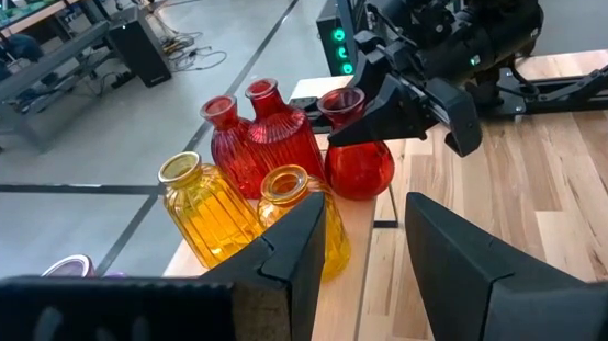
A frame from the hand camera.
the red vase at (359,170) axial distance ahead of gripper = 20.4 centimetres
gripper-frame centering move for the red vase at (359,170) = right 0.9 centimetres; down 7.7 centimetres
